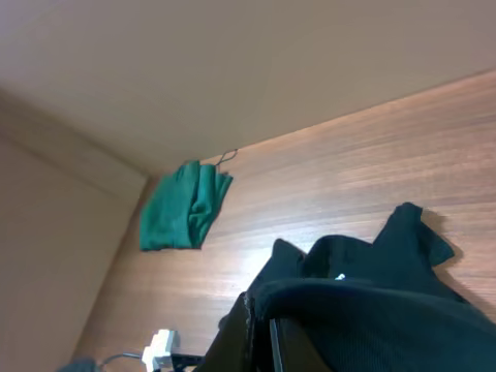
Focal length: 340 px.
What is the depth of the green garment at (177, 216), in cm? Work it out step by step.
Real span ≈ 23.5 cm
Opposite edges: (160, 248), (206, 164)
Apparent span = √((206 - 160)² + (248 - 164)²) = 96 px
Distance = focal length · real span / apparent span = 340 · 23.5 / 96 = 83.2 cm
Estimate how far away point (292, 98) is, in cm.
66.4
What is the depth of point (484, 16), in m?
0.45
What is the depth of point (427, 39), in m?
0.50
